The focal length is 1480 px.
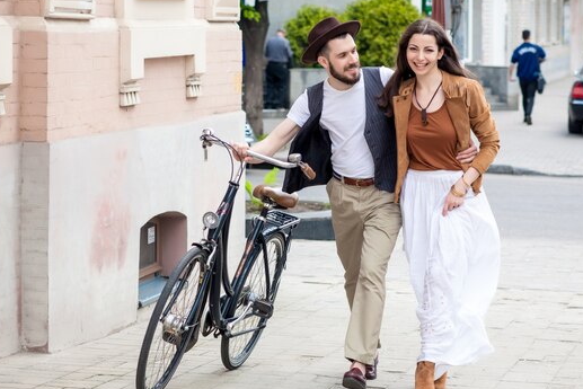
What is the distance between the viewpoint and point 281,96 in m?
30.4

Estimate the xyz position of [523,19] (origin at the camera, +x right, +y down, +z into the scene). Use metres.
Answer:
(6.50, -4.89, 41.25)

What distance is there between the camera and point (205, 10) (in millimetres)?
10590

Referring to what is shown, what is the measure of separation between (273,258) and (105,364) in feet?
3.58

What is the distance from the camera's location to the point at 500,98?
32.5 meters

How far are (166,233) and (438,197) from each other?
11.0ft

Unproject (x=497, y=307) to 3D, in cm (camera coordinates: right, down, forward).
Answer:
(145, 79, 1035)

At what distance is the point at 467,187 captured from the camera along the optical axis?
283 inches

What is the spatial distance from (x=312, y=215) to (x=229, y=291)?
6.55 meters

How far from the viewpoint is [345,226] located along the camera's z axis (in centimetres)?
754

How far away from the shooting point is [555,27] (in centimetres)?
4917

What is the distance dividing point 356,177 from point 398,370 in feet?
4.07

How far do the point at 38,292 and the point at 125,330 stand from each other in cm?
109

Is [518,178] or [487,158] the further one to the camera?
[518,178]

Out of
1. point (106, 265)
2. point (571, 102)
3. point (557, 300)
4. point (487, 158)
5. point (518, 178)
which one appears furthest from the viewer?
point (571, 102)

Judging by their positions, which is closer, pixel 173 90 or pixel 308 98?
pixel 308 98

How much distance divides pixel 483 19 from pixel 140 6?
28.9 metres

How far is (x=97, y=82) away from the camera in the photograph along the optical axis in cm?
873

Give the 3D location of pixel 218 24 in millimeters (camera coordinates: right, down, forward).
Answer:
(-536, -1245, 10785)

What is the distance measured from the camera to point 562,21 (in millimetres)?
50537

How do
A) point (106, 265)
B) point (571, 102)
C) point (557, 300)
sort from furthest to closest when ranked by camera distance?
1. point (571, 102)
2. point (557, 300)
3. point (106, 265)

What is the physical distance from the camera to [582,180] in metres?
20.7

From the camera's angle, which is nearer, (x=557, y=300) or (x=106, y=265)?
(x=106, y=265)
